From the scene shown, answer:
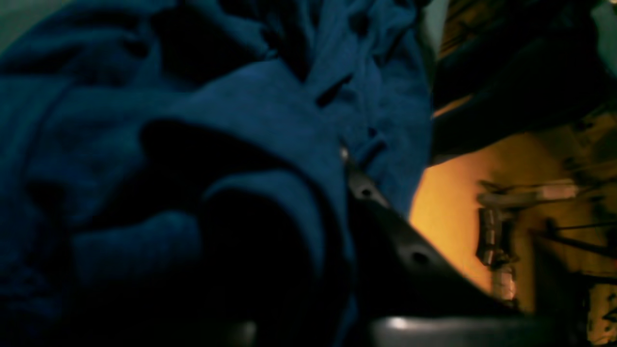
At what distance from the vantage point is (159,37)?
0.442ft

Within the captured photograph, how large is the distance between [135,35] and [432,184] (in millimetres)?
1640

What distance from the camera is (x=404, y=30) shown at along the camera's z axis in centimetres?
25.1

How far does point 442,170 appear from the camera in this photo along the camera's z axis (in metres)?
1.648

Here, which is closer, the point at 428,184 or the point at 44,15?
the point at 44,15

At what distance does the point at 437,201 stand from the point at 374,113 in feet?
4.987

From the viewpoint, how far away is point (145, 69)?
131 millimetres

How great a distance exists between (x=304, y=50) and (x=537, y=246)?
2624mm

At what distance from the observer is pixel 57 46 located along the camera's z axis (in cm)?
10.3

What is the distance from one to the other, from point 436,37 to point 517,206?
75.94 inches

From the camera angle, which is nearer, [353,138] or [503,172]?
[353,138]

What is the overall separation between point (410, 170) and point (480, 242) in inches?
71.62

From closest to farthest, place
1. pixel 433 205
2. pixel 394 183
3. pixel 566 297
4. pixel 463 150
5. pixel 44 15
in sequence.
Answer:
1. pixel 44 15
2. pixel 394 183
3. pixel 463 150
4. pixel 433 205
5. pixel 566 297

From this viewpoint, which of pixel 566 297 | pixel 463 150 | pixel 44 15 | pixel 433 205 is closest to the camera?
pixel 44 15

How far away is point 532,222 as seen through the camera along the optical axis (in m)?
2.078

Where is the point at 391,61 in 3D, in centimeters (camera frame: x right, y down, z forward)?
(7.2, -10.6, 24.2)

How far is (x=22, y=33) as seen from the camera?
0.353 ft

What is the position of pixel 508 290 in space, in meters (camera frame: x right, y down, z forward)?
(1.246, 0.732, 1.661)

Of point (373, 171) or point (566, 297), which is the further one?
point (566, 297)

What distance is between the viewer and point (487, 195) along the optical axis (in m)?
1.802

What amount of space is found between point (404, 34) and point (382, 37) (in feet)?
0.092

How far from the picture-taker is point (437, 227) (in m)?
1.489

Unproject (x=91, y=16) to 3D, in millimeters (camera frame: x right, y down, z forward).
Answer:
(-106, -76, 122)
